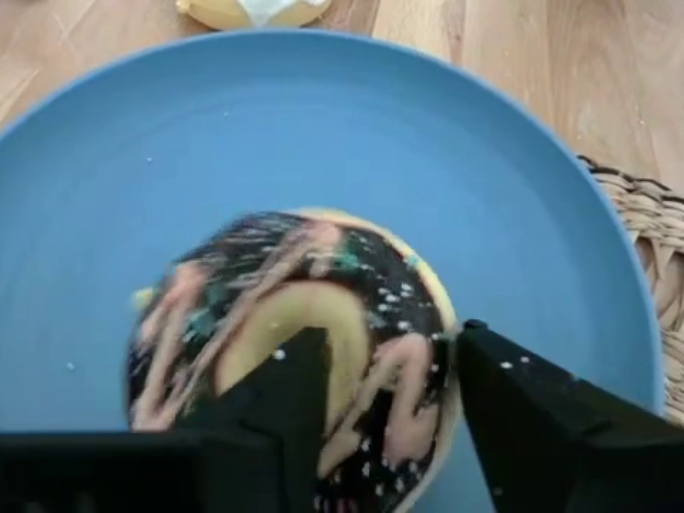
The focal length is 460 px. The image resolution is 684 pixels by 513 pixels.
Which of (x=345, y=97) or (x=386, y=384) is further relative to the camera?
(x=345, y=97)

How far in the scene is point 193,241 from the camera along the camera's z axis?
154 millimetres

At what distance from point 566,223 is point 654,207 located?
7.1cm

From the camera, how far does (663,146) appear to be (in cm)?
21.2

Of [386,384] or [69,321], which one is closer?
[386,384]

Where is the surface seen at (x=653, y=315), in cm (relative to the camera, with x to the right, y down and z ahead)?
(8.3, 1.6, 12.1)

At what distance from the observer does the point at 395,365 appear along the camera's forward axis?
0.313ft

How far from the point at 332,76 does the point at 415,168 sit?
0.156 ft

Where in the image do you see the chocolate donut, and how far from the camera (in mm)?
(395, 302), 101 mm

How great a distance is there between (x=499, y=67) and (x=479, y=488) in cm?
19.5

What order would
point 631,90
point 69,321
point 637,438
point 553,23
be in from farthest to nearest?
point 553,23, point 631,90, point 69,321, point 637,438

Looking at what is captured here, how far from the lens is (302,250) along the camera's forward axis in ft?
0.354

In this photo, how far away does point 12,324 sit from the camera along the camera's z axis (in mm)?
129

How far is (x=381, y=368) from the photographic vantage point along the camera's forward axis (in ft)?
0.312

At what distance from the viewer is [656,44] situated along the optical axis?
0.252 metres

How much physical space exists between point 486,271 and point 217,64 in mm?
120

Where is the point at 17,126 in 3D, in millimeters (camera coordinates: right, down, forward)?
(-97, -39, 140)

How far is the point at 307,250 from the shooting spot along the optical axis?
0.108m
